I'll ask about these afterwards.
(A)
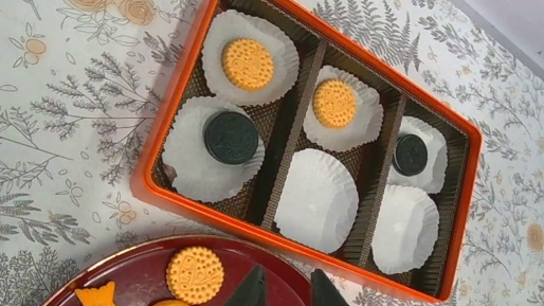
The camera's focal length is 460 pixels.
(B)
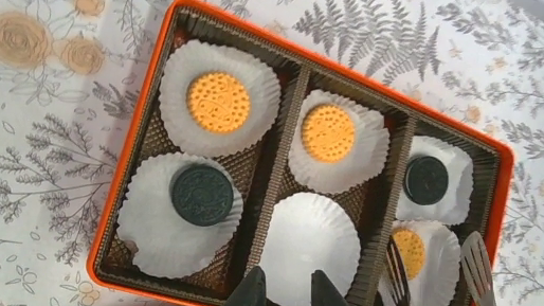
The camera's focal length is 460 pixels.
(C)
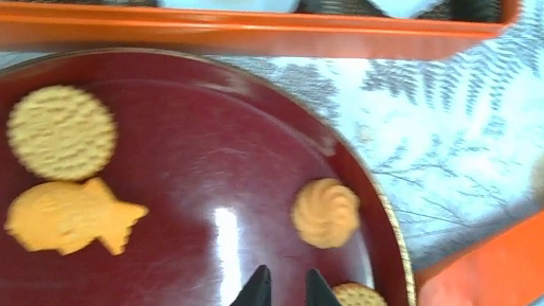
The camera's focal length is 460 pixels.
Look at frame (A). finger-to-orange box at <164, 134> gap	21.6 cm
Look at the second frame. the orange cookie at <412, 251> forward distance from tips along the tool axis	16.7 cm
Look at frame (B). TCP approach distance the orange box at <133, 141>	14.3 cm
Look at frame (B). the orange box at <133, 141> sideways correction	10.3 cm to the left
